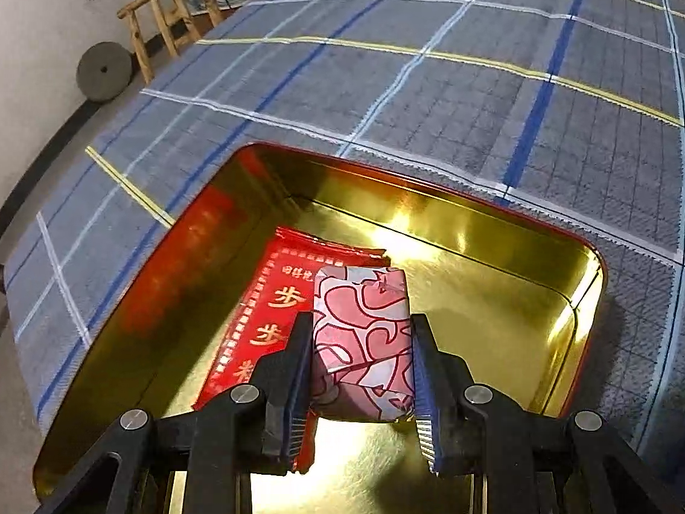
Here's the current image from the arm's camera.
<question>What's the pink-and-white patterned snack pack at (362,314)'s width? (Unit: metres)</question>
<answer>0.028 m</answer>
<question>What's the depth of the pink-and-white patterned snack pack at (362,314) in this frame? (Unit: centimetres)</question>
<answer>About 11.1 cm from the camera.</answer>
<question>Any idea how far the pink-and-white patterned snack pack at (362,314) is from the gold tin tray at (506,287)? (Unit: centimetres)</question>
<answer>Somewhere around 7.7 cm.</answer>
